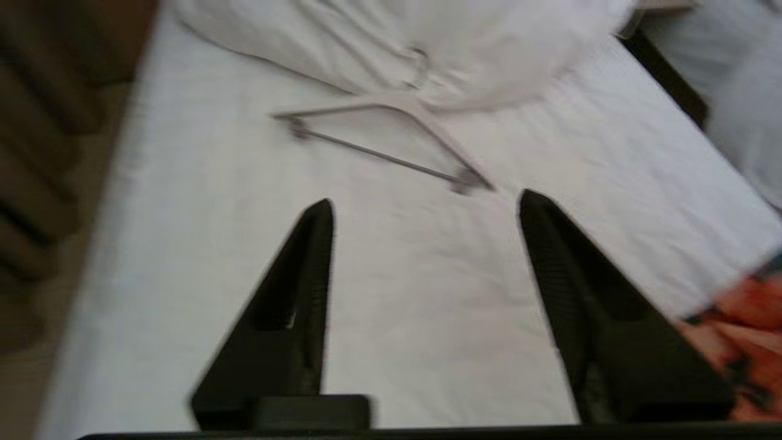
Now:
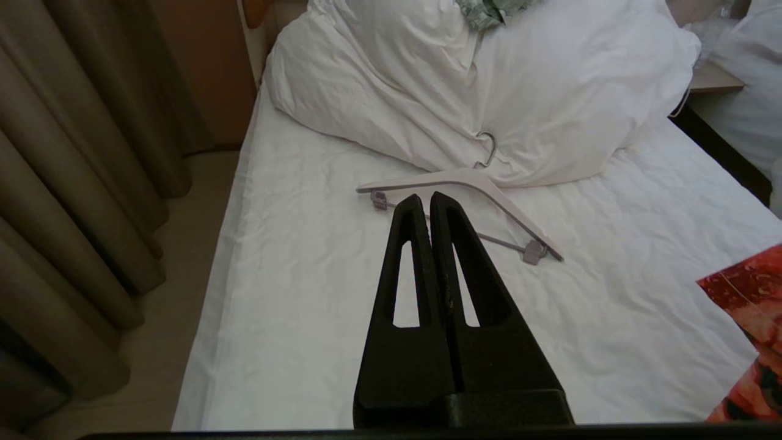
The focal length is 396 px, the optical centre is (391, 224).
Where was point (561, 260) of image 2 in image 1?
[492, 190]
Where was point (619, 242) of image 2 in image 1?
[554, 170]
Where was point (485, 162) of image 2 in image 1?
[416, 84]
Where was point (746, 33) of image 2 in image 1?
out of view
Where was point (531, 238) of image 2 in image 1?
[463, 167]
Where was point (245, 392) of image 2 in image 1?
[136, 344]
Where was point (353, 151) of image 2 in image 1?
[270, 72]
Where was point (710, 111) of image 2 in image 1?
[658, 33]
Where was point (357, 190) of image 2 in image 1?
[272, 117]
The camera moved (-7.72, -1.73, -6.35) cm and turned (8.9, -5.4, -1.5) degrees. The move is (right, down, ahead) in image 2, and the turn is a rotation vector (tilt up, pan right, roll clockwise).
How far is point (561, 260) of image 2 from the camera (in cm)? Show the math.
Match in image 1: (492, 190)
Lens distortion: small
Corrected for the turn = (492, 190) rotated by (-8.9, 5.4, 1.5) degrees = (533, 255)
Disparity in x = 533 - 561 = -28 px
Pixels from centre = 533 - 391 = 142 px
Depth = (focal length × move right - pixels from centre × move ahead) / disparity = (396 × (-7.72) - 142 × (-6.35)) / (-28) = (-3057.12 - (-901.7)) / (-28) = -2155.42 / (-28) = 77.0 cm
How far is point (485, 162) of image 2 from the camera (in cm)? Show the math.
Match in image 1: (416, 84)
Lens distortion: small
Corrected for the turn = (416, 84) rotated by (-8.9, 5.4, 1.5) degrees = (455, 150)
Disparity in x = 455 - 485 = -30 px
Pixels from centre = 455 - 391 = 64 px
Depth = (focal length × move right - pixels from centre × move ahead) / disparity = (396 × (-7.72) - 64 × (-6.35)) / (-30) = (-3057.12 - (-406.4)) / (-30) = -2650.72 / (-30) = 88.4 cm
